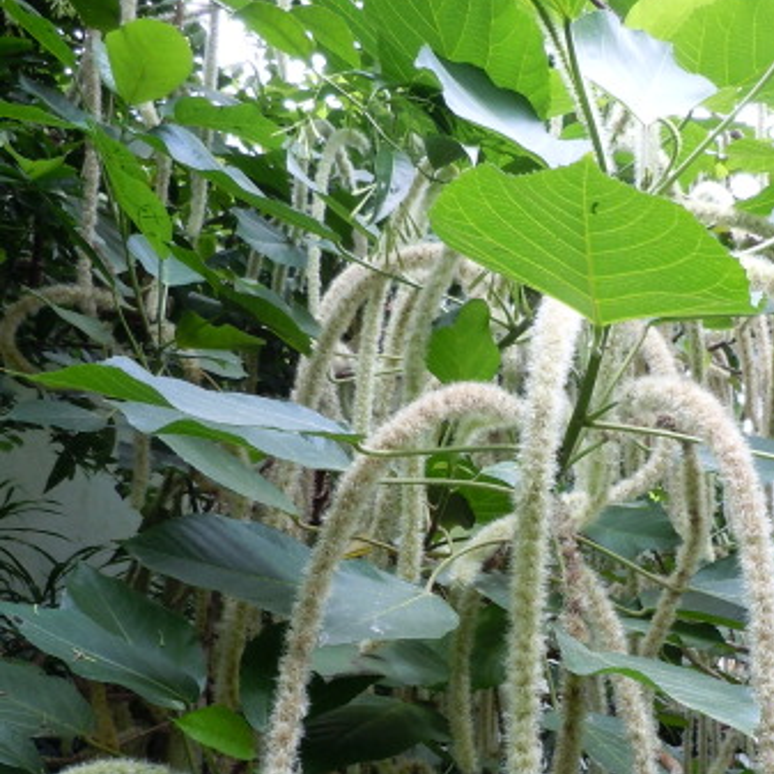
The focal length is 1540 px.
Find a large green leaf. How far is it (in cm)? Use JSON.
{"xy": [281, 573], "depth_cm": 96.1}
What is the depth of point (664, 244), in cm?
71.8
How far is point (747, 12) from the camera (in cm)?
95.0
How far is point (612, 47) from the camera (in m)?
0.874
